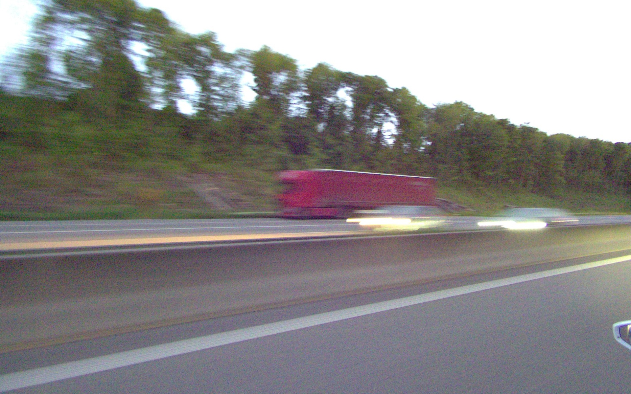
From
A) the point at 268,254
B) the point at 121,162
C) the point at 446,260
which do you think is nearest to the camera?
the point at 268,254

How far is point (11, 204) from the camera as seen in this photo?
92.0ft

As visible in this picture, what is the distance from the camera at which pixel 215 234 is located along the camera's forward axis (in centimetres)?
1439

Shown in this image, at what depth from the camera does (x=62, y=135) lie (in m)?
37.6

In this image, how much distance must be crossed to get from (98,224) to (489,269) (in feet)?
64.2

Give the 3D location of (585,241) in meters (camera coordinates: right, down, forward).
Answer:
(8.01, 1.22, 9.68)

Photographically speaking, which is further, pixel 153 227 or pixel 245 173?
pixel 245 173

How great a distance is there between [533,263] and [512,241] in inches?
28.9

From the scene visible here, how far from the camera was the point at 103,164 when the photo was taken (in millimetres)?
38637

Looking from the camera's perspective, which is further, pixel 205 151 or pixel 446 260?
pixel 205 151

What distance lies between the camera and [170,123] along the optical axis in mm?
54147

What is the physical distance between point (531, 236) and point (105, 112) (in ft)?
185

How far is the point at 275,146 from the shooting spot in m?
55.3

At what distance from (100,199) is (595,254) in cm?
3642

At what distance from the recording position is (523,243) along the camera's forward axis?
791 cm

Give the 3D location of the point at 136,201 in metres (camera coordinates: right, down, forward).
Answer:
(-18.41, 0.24, 32.83)

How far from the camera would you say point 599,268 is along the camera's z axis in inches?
292

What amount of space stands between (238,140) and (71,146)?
24.7 meters

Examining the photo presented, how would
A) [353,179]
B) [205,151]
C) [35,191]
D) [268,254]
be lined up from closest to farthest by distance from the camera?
[268,254] → [353,179] → [35,191] → [205,151]

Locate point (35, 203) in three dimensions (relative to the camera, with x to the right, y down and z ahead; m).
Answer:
(-25.17, 0.38, 28.90)

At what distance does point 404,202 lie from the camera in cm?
3134

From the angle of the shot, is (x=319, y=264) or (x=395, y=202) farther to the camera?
(x=395, y=202)

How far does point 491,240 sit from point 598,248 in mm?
5288
